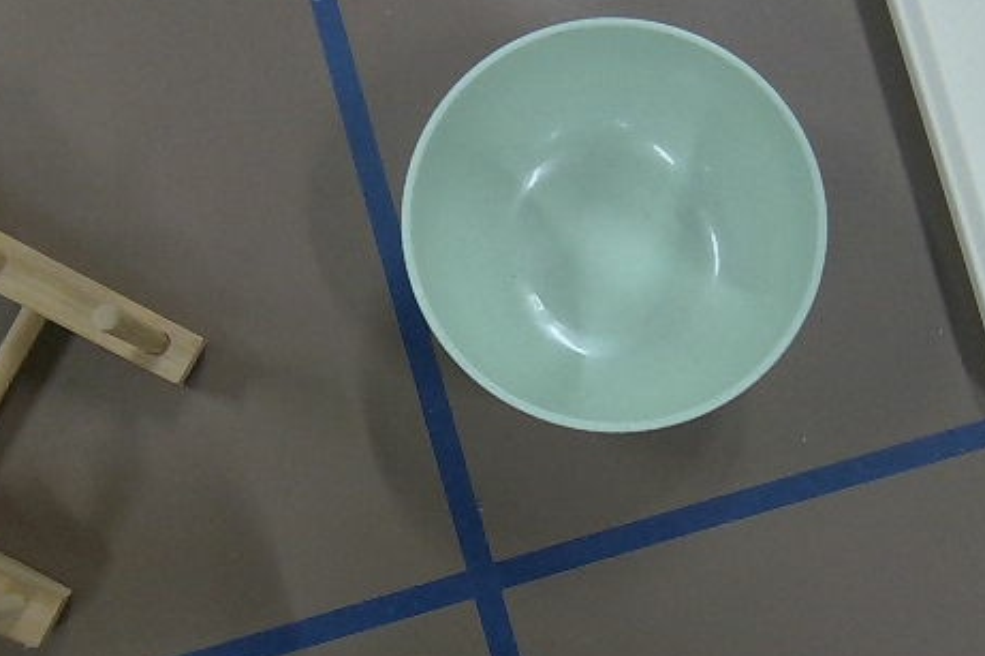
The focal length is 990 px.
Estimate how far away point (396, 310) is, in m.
0.366
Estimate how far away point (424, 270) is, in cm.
31.6
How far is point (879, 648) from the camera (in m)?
0.356
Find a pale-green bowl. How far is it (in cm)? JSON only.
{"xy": [612, 227], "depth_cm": 35.7}
